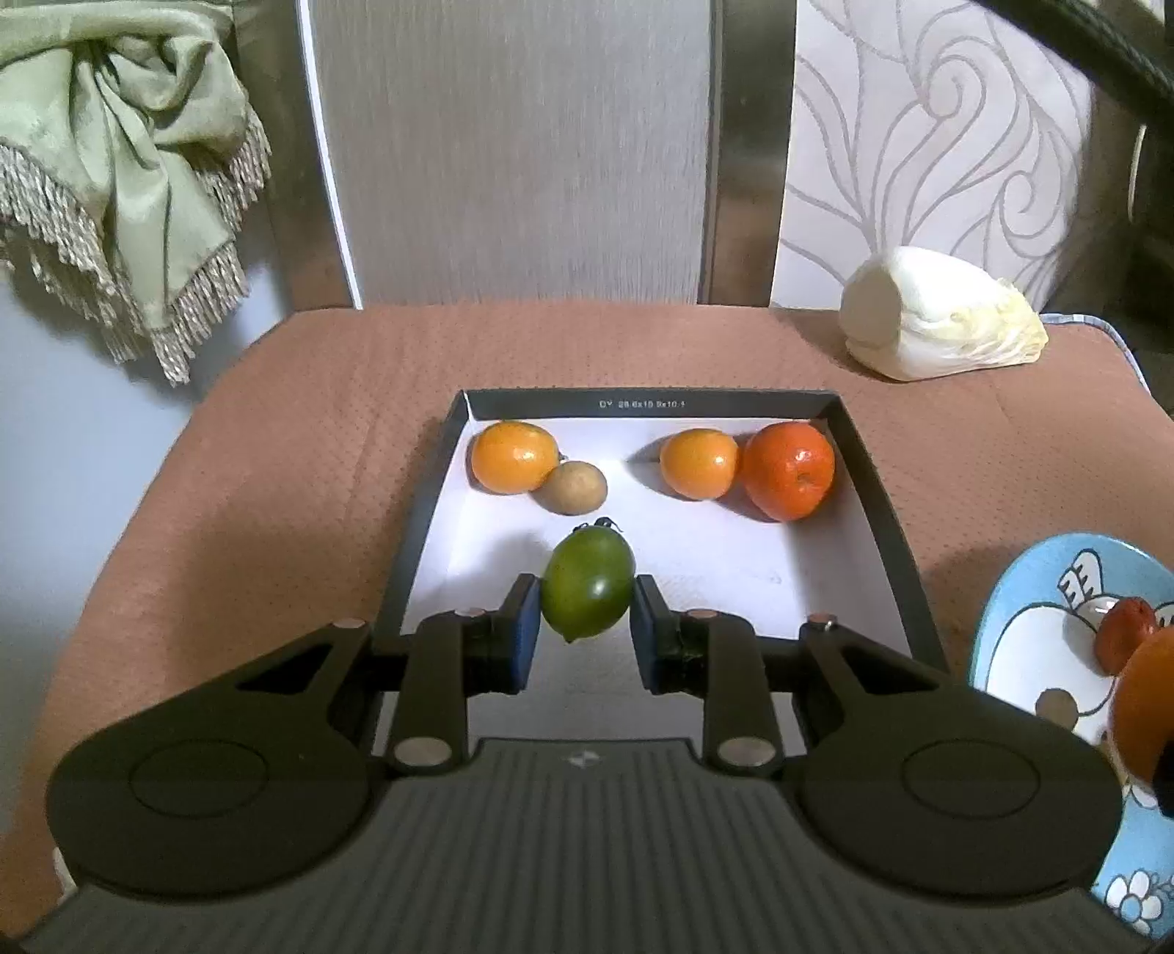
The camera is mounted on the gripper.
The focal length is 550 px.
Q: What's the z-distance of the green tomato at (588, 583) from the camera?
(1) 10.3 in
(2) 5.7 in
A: 2
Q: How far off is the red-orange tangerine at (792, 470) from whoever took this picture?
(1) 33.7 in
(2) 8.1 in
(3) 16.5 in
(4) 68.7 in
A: 2
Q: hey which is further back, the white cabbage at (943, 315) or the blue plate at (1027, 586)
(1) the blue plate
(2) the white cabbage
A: 2
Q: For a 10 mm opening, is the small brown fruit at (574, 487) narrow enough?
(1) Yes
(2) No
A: 2
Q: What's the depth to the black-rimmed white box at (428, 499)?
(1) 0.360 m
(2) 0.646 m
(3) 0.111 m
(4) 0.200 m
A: 4
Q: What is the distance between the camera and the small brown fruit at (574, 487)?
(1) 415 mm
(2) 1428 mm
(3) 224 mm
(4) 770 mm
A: 3
